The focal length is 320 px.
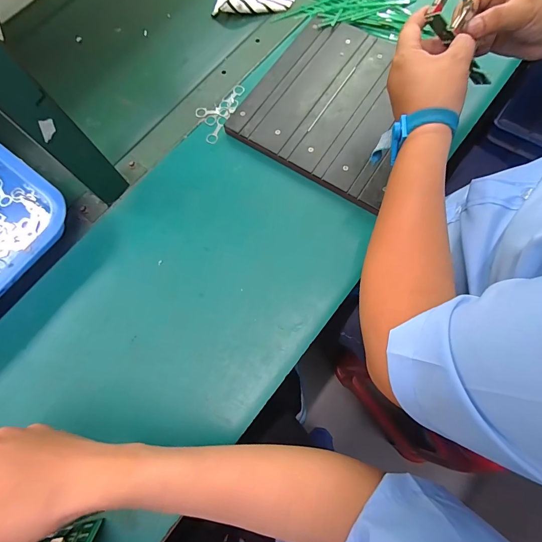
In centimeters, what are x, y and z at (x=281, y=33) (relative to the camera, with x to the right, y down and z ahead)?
(2.0, -36.9, 50.6)

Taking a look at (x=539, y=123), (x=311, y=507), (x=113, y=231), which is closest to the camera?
(x=311, y=507)

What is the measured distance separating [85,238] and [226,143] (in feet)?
0.729

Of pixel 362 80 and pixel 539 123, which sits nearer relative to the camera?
pixel 362 80

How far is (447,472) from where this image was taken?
883 millimetres

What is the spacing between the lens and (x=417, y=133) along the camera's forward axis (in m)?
0.291

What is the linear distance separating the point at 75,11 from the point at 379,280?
66.5 cm

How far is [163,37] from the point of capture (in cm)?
53.7

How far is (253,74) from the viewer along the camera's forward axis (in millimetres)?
488

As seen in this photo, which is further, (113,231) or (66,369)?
(113,231)

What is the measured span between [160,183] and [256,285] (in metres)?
0.193

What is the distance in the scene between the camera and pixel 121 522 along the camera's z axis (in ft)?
1.086

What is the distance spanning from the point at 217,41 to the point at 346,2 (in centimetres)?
21.3

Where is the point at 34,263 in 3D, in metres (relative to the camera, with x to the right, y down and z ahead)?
(-0.289, -0.009, 0.418)

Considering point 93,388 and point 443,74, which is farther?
point 93,388

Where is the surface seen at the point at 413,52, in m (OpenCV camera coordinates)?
(0.136, -0.206, 0.299)

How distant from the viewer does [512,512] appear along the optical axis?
89.4 cm

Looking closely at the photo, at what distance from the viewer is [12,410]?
0.369 meters

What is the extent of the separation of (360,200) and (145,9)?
490 millimetres

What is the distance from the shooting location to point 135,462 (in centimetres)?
24.4

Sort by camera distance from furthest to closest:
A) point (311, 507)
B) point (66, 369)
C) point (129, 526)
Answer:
point (66, 369) > point (129, 526) > point (311, 507)

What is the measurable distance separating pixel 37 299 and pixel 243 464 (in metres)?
0.319

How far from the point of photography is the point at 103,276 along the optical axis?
15.98 inches
